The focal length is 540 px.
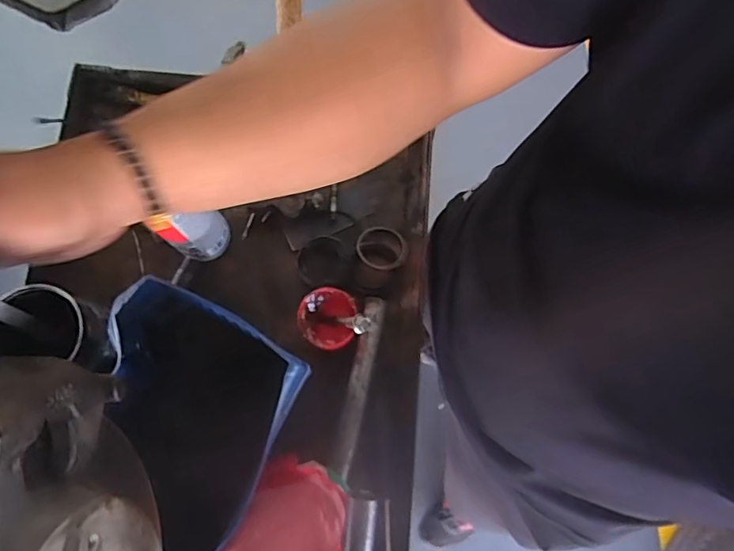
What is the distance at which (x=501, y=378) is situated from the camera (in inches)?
17.33

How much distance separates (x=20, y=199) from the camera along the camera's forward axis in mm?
226

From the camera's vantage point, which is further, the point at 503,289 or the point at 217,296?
the point at 217,296

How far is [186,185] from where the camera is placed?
28.8cm

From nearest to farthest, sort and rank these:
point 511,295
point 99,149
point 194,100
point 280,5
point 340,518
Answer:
point 99,149 < point 194,100 < point 511,295 < point 340,518 < point 280,5

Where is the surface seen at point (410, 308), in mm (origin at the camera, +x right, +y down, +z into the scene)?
(50, 38, 614)

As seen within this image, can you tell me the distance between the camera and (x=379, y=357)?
59.4 cm

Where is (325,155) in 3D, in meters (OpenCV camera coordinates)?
(-0.026, -0.075, 0.336)

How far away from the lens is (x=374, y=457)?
581 mm

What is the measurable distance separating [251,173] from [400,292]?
337mm

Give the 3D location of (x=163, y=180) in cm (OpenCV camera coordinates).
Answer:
(-10.5, -4.9, 27.7)

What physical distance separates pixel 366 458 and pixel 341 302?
6.72 inches

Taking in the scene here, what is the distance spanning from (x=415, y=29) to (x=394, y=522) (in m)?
0.480

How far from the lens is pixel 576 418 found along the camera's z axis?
1.208 ft

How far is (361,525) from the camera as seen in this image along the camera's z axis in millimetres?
505

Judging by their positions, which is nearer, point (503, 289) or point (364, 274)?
point (503, 289)

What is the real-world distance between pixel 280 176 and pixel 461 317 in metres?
0.216

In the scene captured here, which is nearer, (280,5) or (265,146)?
(265,146)

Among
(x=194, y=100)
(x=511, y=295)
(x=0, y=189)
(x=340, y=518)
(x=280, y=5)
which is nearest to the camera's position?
(x=0, y=189)

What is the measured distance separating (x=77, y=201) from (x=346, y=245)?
1.357 ft

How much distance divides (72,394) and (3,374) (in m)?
0.029

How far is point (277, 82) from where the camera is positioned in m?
0.304

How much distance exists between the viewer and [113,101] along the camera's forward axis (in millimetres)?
698
